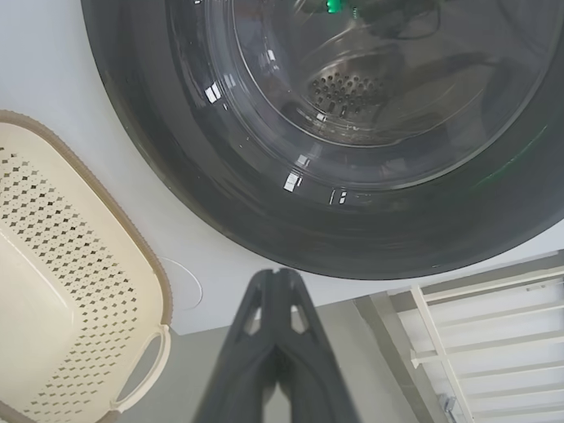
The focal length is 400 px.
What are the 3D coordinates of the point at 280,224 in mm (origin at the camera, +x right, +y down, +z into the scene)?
(-1, 16, 428)

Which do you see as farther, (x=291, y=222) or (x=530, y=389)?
(x=530, y=389)

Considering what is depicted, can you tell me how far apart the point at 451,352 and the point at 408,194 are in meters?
1.73

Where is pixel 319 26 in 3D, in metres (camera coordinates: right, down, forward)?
(0.036, -0.171, 0.381)

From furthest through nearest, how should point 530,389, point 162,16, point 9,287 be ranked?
point 530,389, point 9,287, point 162,16

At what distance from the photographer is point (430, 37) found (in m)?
0.36

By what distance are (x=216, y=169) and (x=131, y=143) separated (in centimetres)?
11.8

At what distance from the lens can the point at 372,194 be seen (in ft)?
1.35

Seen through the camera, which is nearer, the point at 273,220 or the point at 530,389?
the point at 273,220

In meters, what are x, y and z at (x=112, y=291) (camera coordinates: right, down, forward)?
(-0.219, 0.105, 0.515)

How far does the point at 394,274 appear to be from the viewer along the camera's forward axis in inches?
16.91

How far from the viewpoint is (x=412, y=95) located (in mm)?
388

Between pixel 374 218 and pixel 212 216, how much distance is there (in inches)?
6.76

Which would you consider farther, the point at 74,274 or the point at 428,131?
the point at 74,274

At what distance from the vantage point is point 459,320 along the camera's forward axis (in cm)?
175.8

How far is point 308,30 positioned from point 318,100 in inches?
2.59

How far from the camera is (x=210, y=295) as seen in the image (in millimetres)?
574

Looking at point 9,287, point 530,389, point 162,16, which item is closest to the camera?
point 162,16

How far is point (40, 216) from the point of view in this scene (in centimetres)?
48.2

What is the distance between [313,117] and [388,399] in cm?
155.3

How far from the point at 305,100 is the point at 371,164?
3.74 inches

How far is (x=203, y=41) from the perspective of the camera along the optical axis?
37.9 centimetres

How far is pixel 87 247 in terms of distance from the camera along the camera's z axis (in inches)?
19.50
